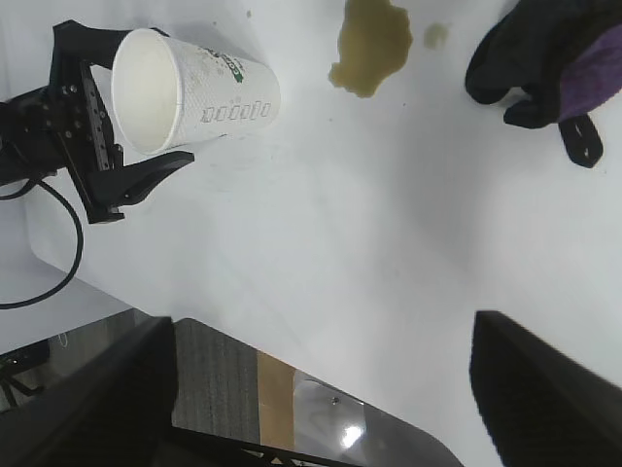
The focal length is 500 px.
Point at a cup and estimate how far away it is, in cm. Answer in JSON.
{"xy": [180, 92], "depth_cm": 33.2}
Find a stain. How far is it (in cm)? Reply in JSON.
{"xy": [374, 36], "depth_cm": 36.4}
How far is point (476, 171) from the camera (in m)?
0.338
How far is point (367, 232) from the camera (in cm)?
39.9
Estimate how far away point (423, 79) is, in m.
0.348
